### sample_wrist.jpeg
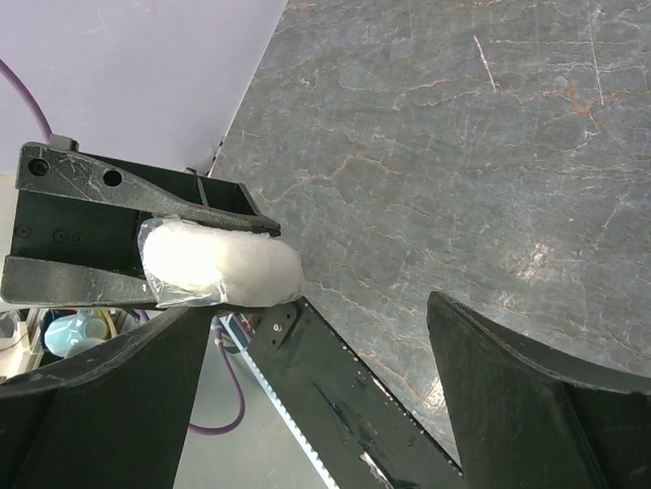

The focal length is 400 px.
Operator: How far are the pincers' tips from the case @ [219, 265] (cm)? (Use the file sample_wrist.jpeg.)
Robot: The case @ [219, 265] is 4.1 cm away.
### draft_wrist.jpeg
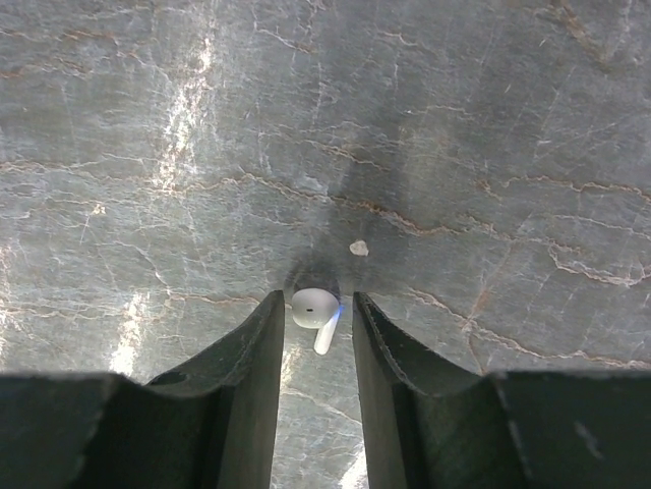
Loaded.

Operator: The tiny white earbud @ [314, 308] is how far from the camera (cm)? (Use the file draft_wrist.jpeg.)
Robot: Roughly 14.8 cm from the viewpoint.
